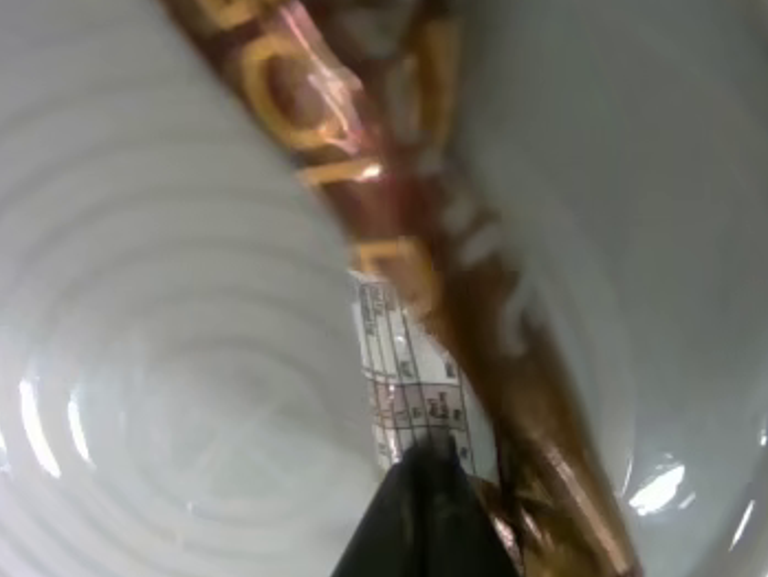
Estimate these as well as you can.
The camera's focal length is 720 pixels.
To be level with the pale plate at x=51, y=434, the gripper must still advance 0.016 meters.
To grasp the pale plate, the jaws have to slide left.
